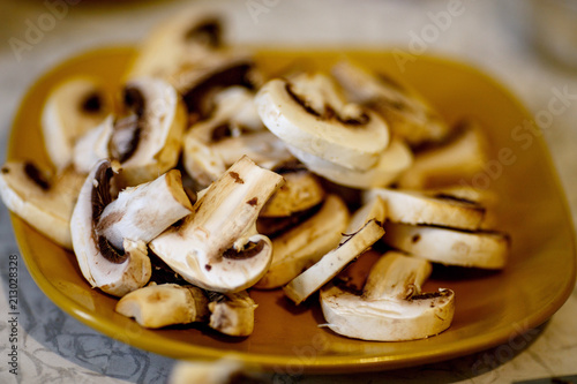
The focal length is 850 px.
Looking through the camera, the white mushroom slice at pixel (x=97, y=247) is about 26.6 centimeters away.
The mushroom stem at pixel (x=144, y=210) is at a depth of 25.9 centimeters.
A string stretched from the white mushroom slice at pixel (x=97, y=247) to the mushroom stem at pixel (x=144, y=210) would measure 2.1 centimeters.
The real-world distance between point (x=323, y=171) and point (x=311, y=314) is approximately 4.9 centimeters.
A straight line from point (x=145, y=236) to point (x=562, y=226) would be 14.8 centimeters long.
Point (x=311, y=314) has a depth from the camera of 27.9 centimeters.
